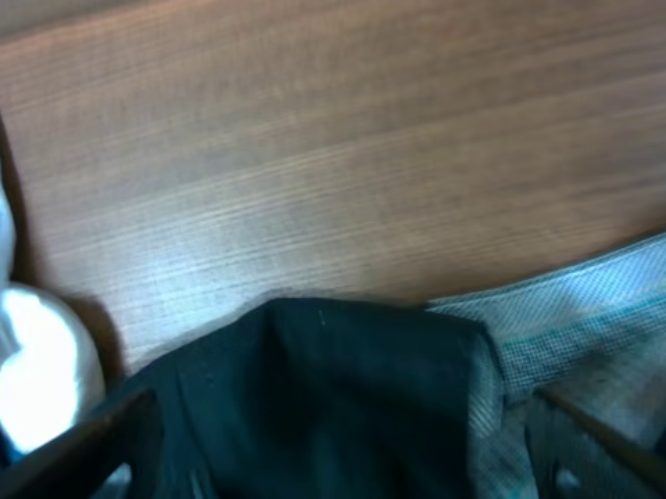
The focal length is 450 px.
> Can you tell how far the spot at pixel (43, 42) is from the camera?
24.7 cm
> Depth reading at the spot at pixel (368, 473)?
16.8 cm
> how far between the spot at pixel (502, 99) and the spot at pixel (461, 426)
13.5 cm
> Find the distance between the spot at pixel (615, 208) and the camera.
17.6 cm
